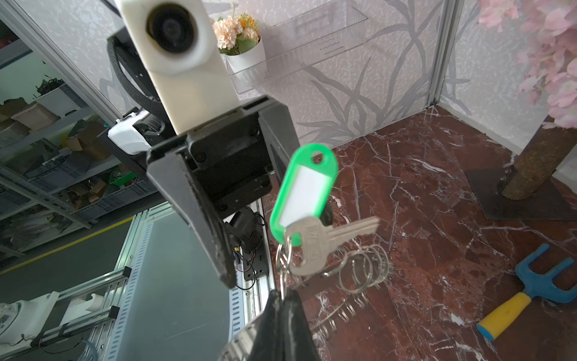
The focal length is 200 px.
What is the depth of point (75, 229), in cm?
240.3
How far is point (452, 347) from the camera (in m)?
0.363
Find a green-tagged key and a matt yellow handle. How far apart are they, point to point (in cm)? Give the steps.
Green-tagged key: pixel (309, 178), depth ≈ 9.8 cm
Matt yellow handle: pixel (502, 317), depth ≈ 34.9 cm
Gap in the image plane ≈ 42.7 cm
Depth gap = 34.9 - 9.8 = 25.1 cm
Distance = sqrt(gap in the image plane^2 + depth gap^2) = sqrt(42.7^2 + 25.1^2) = 49.5 cm
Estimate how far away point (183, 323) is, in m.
0.542
